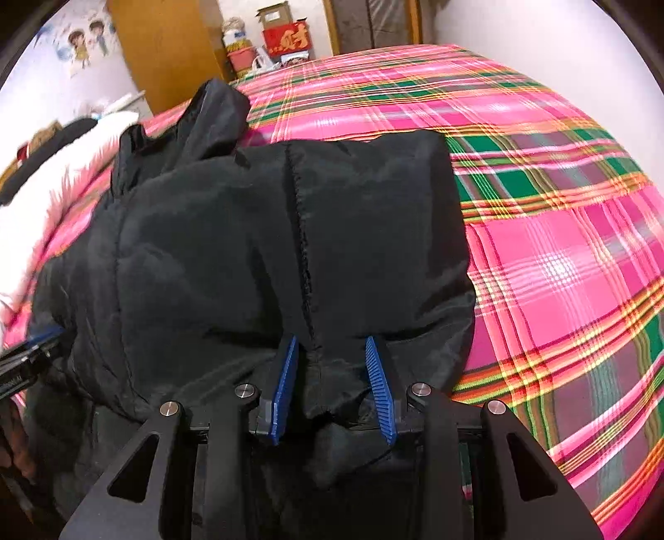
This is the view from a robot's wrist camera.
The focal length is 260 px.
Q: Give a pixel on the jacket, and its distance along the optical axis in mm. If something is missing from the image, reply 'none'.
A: (257,232), 116 millimetres
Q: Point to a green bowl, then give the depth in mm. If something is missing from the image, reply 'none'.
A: none
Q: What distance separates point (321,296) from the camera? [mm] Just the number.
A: 117
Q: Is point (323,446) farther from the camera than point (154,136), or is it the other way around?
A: point (154,136)
